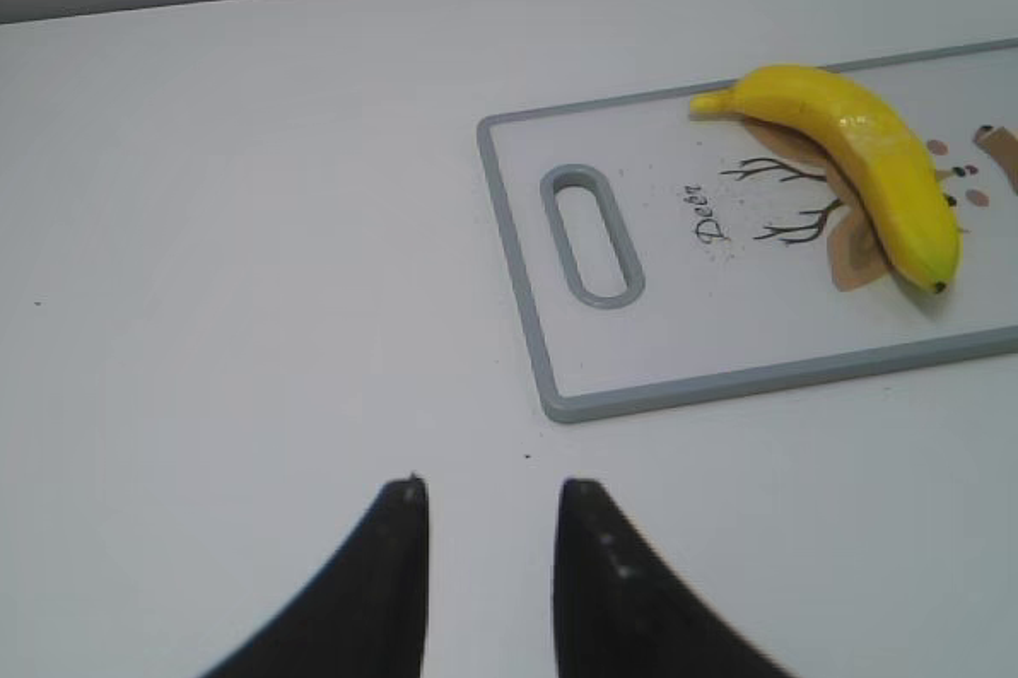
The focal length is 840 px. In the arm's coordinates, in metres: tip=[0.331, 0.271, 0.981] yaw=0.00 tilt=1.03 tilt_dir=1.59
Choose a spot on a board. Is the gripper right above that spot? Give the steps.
Board: at (514, 193)
Where the gripper would land: below the picture
Offset right in the picture: about 0.011 m
Offset up in the picture: about 0.314 m
Picture right, in the arm's axes = (cos(yaw), sin(yaw)) = (cos(0.00), sin(0.00)) = (1.000, 0.000)
Picture up, in the arm's axes = (-sin(yaw), cos(yaw)) = (0.000, 1.000)
Move = offset right * picture right + offset up * picture up = 0.011 * (1.000, 0.000) + 0.314 * (0.000, 1.000) = (0.011, 0.314) m
Target = tip + move = (0.331, 0.271) + (0.011, 0.314) = (0.342, 0.585) m
Distance to move = sqrt(0.011^2 + 0.314^2) = 0.314 m
Lined up (within 0.02 m)? 0.314 >= 0.02, so no
